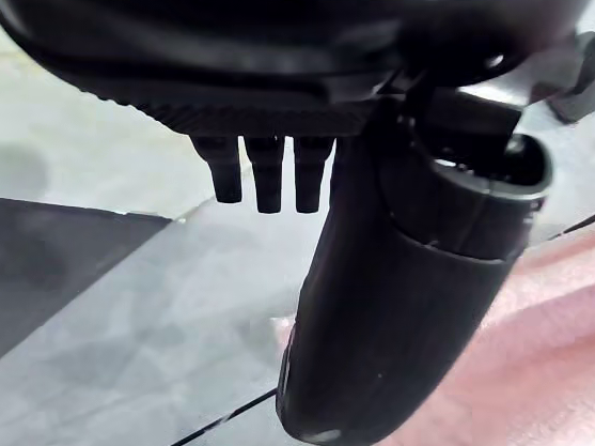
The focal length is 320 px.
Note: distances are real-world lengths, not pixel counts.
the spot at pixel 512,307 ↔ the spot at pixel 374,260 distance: 186 millimetres.
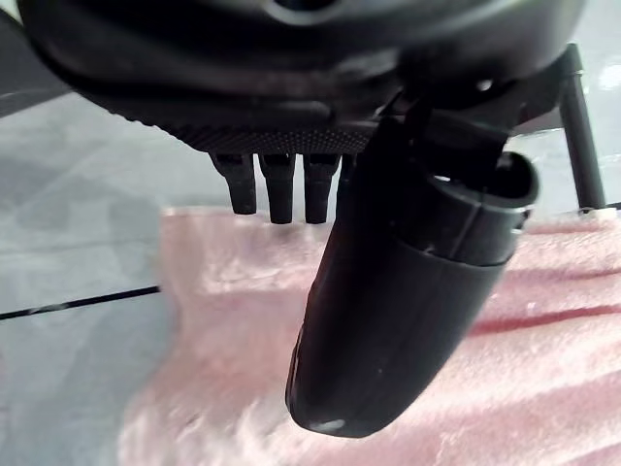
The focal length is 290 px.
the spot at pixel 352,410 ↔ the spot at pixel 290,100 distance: 73 millimetres.
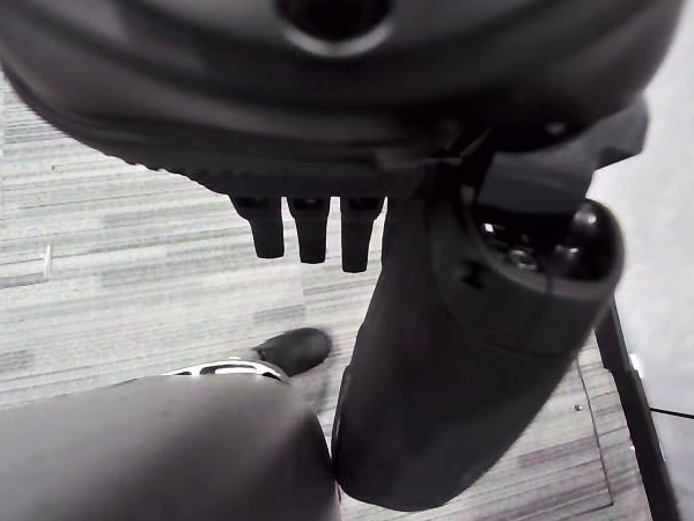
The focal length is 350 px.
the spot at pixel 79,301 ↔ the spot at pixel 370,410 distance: 664 millimetres.
